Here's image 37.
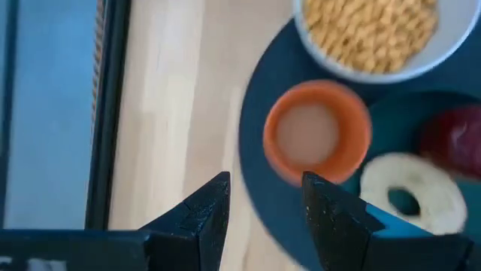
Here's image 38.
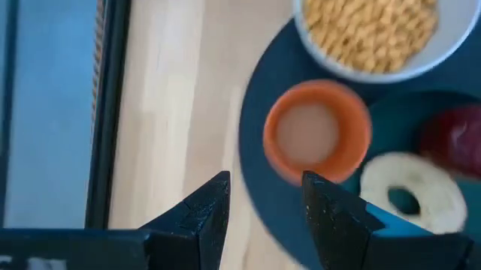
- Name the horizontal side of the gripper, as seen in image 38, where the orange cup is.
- right
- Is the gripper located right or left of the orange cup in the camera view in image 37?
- left
